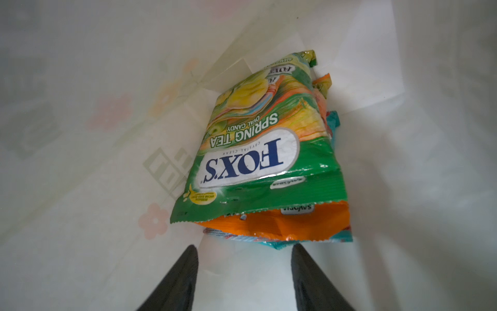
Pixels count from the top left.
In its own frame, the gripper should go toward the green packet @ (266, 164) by 0.6in to the right and 0.9in up.
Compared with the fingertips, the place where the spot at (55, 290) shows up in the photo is lower.
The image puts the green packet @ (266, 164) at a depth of 5.1in.
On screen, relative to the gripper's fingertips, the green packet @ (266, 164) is higher.
